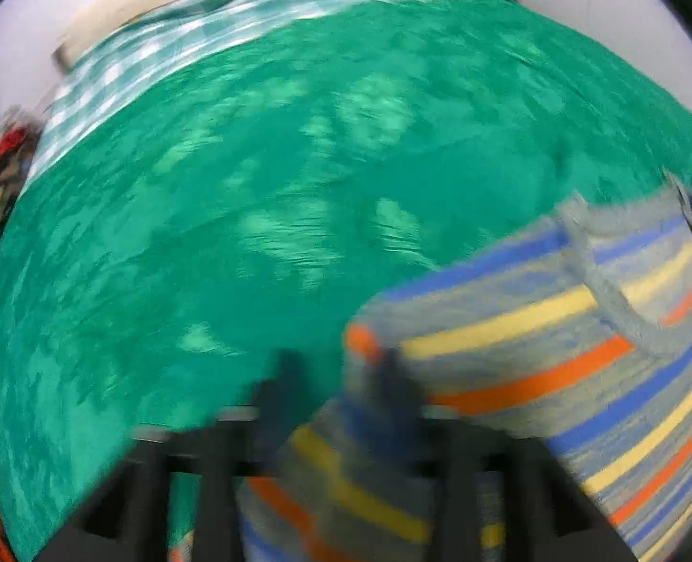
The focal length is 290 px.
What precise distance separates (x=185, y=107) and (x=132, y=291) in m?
0.342

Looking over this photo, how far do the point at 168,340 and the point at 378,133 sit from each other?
0.664ft

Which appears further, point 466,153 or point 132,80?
point 132,80

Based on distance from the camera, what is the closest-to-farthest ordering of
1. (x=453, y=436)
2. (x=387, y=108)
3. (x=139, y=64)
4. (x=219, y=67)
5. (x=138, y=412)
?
(x=453, y=436), (x=138, y=412), (x=387, y=108), (x=219, y=67), (x=139, y=64)

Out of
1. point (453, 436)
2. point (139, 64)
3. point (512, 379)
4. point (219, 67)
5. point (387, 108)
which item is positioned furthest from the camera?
point (139, 64)

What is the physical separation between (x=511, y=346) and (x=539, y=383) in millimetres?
20

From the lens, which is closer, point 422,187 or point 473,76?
point 422,187

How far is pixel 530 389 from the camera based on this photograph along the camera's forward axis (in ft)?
0.297

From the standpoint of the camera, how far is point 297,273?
0.500ft

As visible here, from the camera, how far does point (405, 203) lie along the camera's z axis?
161 mm

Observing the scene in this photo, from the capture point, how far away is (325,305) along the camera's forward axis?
0.460 feet

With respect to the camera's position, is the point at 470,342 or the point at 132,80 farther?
the point at 132,80

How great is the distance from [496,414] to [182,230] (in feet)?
0.736

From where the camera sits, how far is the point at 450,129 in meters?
0.188

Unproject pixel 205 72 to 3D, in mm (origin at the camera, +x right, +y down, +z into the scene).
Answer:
(-289, -438, 441)

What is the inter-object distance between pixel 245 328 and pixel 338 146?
0.473 ft

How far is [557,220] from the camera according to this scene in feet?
0.430

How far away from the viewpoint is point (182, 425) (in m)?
0.121

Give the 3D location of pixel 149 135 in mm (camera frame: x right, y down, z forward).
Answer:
(-295, -222, 326)

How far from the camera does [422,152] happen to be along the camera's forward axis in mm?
180

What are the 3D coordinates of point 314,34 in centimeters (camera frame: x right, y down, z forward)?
(-5.5, -48.3, 41.5)

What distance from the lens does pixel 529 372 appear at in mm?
94

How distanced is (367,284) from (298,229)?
0.056 meters
